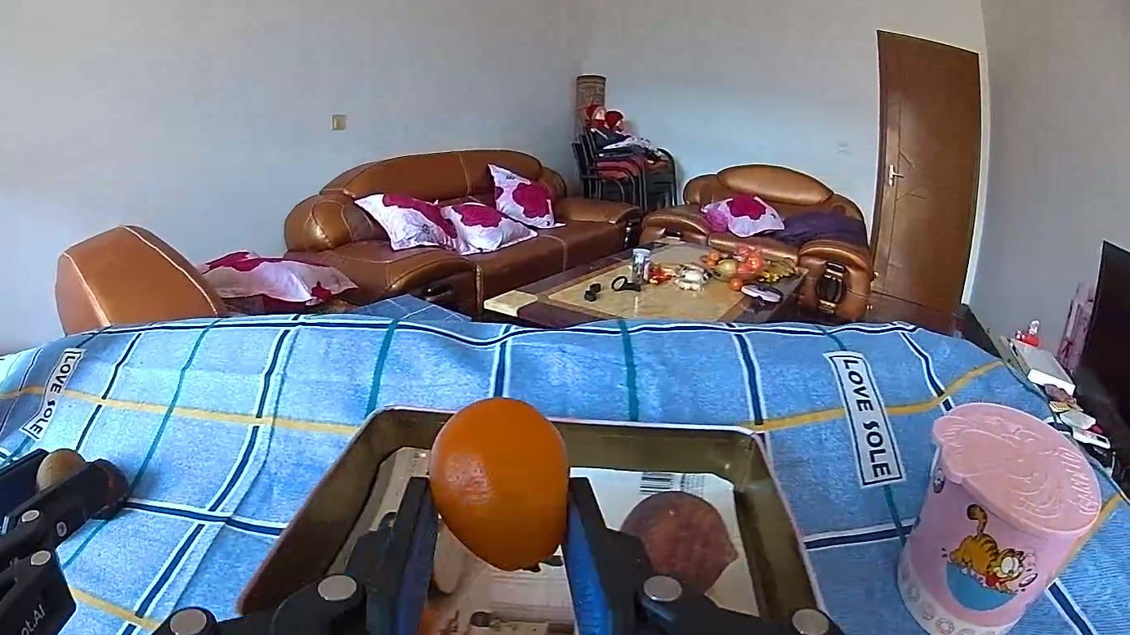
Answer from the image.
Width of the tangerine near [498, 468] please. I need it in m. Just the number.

0.031

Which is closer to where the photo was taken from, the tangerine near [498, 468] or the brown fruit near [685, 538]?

tangerine

